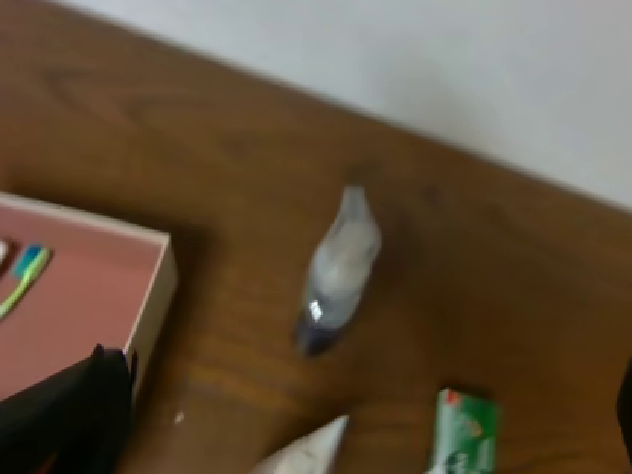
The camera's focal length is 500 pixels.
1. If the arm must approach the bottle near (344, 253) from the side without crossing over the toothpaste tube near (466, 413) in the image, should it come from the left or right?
Left
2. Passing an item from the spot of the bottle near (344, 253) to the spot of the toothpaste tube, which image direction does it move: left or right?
Right
